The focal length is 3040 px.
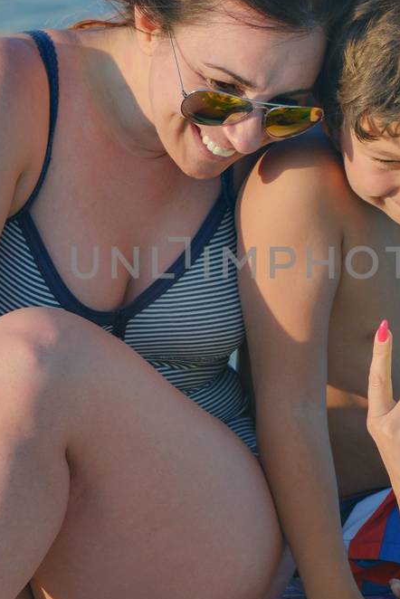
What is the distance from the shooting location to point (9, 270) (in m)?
6.05

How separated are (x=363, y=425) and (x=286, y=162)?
87 centimetres

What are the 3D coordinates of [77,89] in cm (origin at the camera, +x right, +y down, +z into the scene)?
(-25, -42, 609)

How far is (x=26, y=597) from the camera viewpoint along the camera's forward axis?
585 cm

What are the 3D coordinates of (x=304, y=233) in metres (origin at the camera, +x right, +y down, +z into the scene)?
(0.21, -0.13, 6.00)

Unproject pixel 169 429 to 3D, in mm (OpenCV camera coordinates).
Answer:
(-55, 235, 5507)

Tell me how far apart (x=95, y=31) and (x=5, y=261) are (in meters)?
0.55

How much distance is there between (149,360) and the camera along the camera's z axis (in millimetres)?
6253

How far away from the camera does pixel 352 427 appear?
6.75 m

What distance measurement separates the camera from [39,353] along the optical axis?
513 centimetres

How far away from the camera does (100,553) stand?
5548 millimetres

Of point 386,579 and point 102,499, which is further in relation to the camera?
point 386,579

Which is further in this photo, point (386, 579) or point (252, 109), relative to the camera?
point (386, 579)

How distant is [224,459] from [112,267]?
54cm

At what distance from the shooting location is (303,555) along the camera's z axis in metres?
6.02

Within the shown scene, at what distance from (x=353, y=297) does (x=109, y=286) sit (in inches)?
23.1

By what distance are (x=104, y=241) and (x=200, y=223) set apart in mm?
242

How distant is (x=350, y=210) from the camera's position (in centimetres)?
614

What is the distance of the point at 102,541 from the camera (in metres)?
5.52

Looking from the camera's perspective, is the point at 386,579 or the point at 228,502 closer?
the point at 228,502

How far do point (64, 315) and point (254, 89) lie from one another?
0.69 metres
